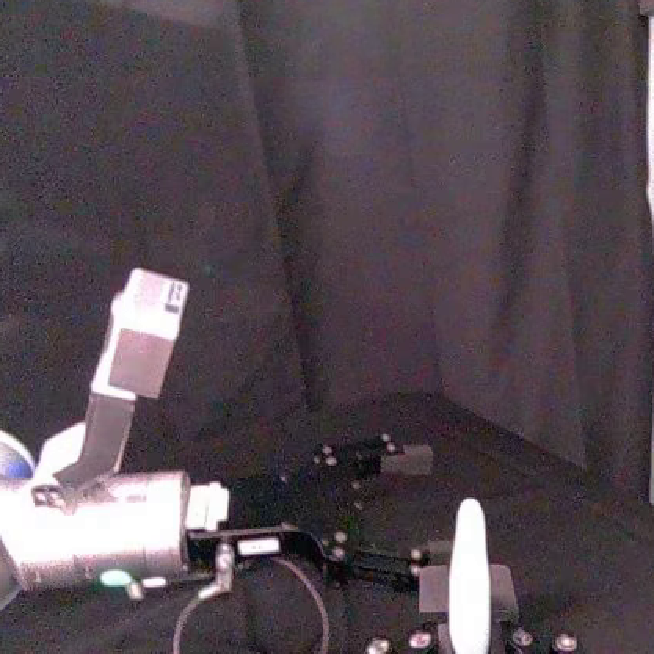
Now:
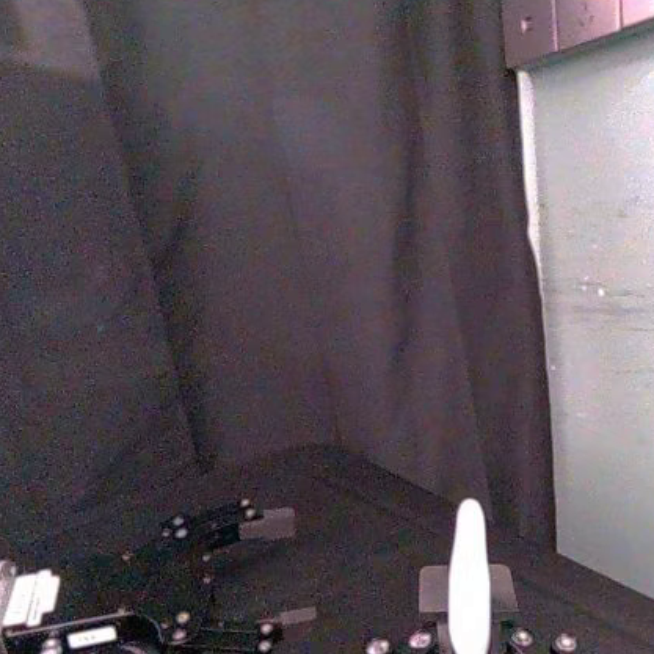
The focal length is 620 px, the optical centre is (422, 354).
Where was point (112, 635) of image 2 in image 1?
[275, 546]
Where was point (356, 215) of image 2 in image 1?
[472, 168]
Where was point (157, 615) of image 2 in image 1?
[316, 533]
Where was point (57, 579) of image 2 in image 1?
[226, 491]
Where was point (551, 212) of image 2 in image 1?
out of view
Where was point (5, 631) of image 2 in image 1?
[188, 532]
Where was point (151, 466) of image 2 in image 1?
[267, 404]
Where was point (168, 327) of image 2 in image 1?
[288, 272]
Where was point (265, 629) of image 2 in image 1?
[415, 555]
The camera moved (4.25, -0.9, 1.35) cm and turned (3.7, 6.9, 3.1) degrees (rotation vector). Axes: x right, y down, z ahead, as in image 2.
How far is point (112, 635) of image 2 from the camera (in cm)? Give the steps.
Same point in image 1: (275, 546)
Lens distortion: small
With the camera's turn undone = (275, 546) rotated by (-3.7, -6.9, -3.1) degrees = (201, 609)
Disparity in x = 201 - 112 = 89 px
Pixels from centre = 201 - 422 = -221 px
Depth = (focal length * move right - pixels from centre * move ahead) / disparity = (620 * 4.25 - (-221) * 1.35) / 89 = (2635 - (-298.35)) / 89 = 2933.35 / 89 = 33.0 cm
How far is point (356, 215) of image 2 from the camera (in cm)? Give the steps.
Same point in image 1: (472, 168)
Lens distortion: small
With the camera's turn undone = (472, 168) rotated by (-3.7, -6.9, -3.1) degrees = (388, 211)
Disparity in x = 388 - 356 = 32 px
Pixels from centre = 388 - 422 = -34 px
Depth = (focal length * move right - pixels from centre * move ahead) / disparity = (620 * 4.25 - (-34) * 1.35) / 32 = (2635 - (-45.9)) / 32 = 2680.9 / 32 = 83.8 cm
